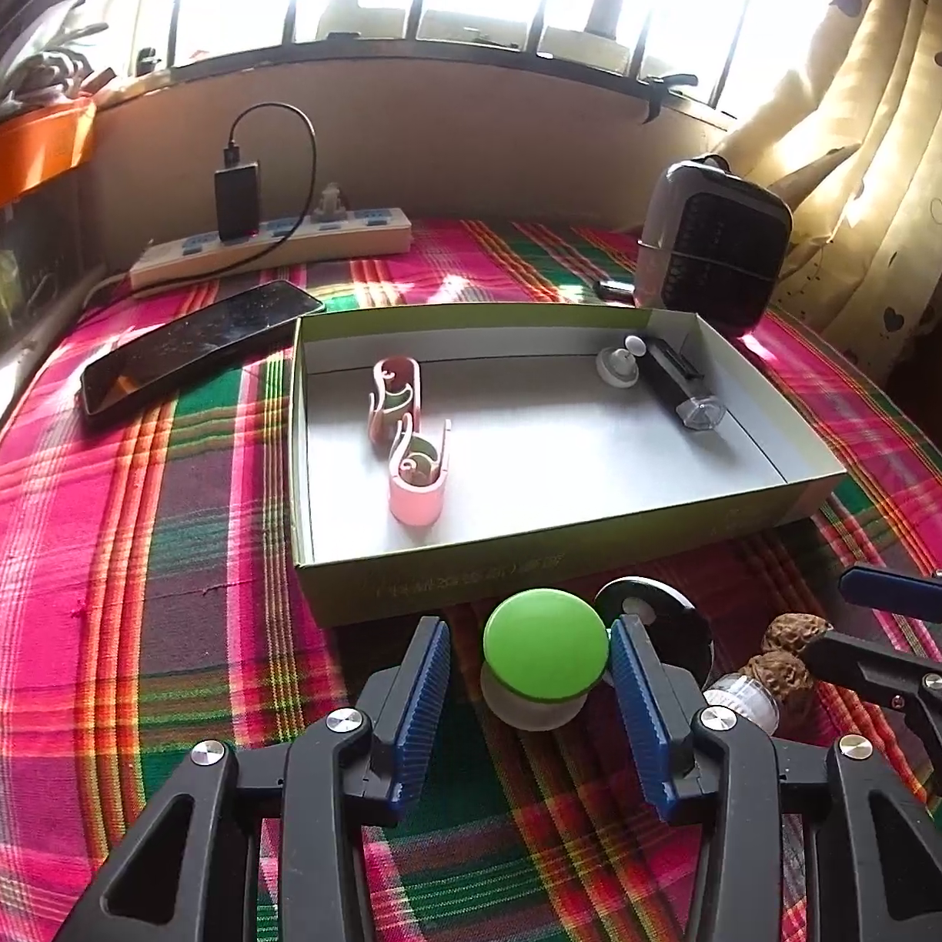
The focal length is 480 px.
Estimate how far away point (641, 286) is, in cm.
32.2
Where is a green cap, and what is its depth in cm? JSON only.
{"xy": [547, 643], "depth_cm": 11.0}
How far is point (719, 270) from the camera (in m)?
0.299
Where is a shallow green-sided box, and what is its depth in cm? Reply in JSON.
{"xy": [572, 476], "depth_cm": 20.7}
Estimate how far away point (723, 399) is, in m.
0.273
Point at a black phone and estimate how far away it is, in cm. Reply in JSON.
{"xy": [252, 323], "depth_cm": 23.3}
